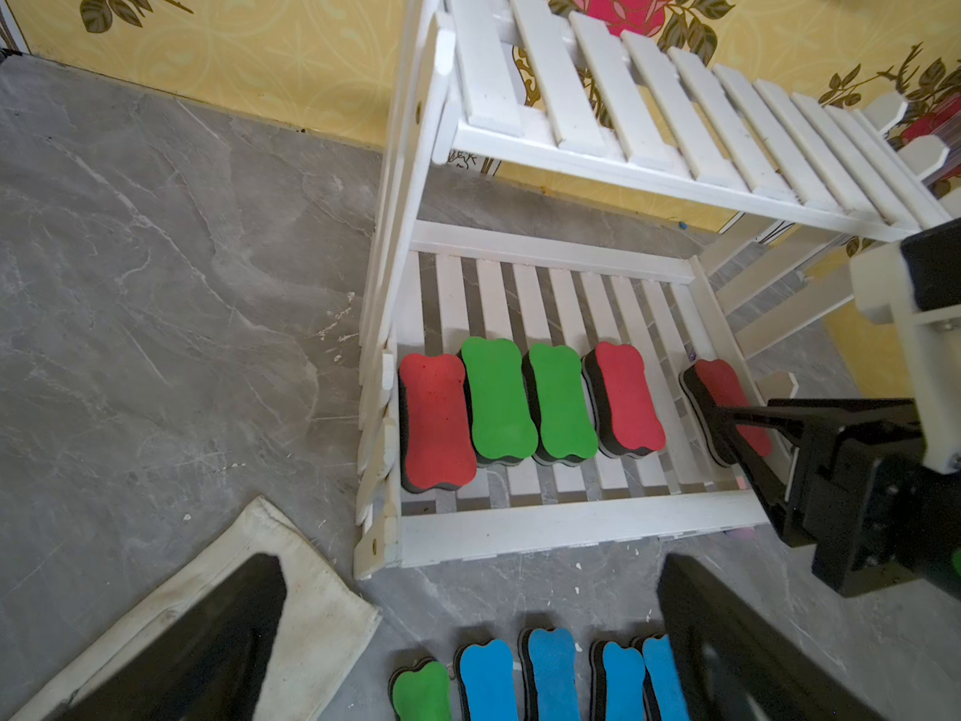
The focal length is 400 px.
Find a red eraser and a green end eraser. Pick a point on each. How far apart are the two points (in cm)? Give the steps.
Red eraser: at (440, 461), depth ≈ 20.3 cm
Green end eraser: at (504, 434), depth ≈ 22.0 cm
Gap across the image ≈ 3.5 cm
Depth gap = 22.0 - 20.3 = 1.7 cm
Total distance = √(gap across the image² + depth gap²) = √(3.5² + 1.7²) = 3.9 cm
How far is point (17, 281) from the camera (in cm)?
32.4
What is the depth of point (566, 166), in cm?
14.5
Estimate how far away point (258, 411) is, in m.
0.34
